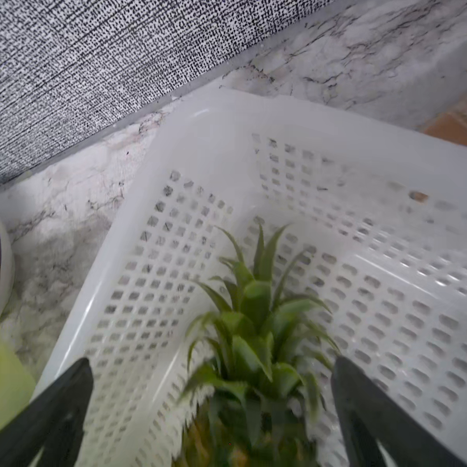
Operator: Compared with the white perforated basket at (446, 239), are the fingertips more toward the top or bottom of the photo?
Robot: Bottom
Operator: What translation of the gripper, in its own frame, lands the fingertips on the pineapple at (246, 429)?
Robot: Right by 0.017 meters; down by 0.058 meters; forward by 0.014 meters
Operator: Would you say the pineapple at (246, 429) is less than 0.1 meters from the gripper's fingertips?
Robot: Yes
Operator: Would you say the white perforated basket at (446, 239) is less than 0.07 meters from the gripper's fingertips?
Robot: No
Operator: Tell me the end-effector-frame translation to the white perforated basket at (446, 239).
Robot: Right by 0.117 meters; up by 0.024 meters; forward by 0.053 meters
